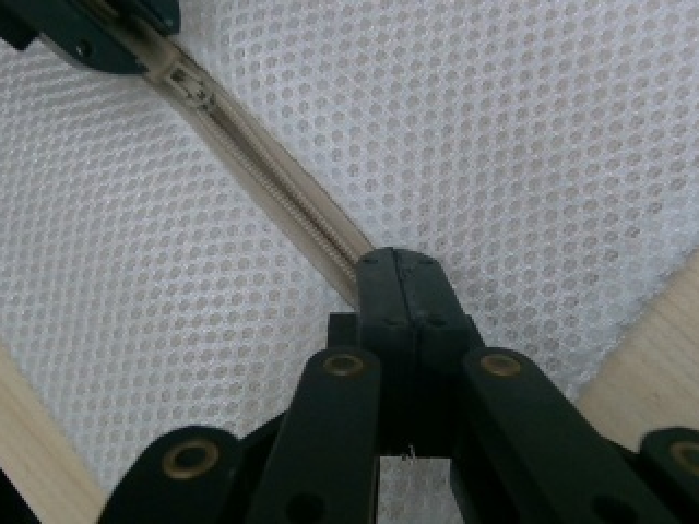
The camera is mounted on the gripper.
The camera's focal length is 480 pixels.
Find the distance between the beige zipper tape near (271,173) and the point at (92,433). A rough figure will do.

3 inches

The beige zipper tape near (271,173) is how far from the camera? A rough figure will do.

4 inches

How far away from the viewer does the point at (92,433) sit? A rough figure will do.

5 inches

Depth of the point at (494,147) from the viewer? A rough figure will do.

4 inches

The point at (27,105): less than 2.2 inches from camera?

no

